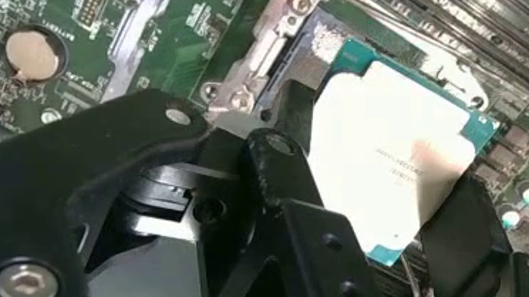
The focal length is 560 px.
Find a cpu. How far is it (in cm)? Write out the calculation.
Location: (386, 165)
Endpoints: (313, 108), (444, 198)
Apparent size = sqrt((444 - 313)^2 + (198 - 108)^2) = 159 px
Physical size: about 4.3 cm
Depth = focal length * physical size / apparent size = 560 * 4.3 / 159 = 15.1 cm
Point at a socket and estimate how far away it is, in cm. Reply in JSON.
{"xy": [302, 58], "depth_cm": 22.3}
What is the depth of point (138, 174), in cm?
9.2
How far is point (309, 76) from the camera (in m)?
0.227
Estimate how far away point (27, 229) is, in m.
0.067
